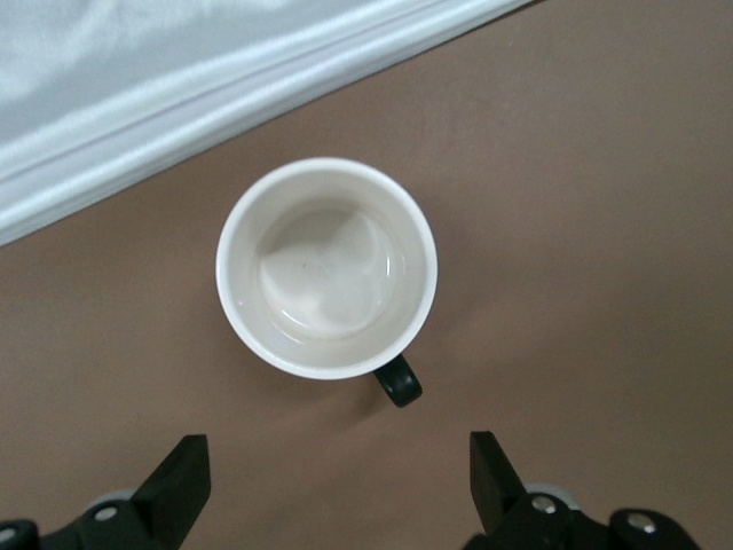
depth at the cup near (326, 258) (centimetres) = 26.3
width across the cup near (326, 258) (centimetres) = 10.7
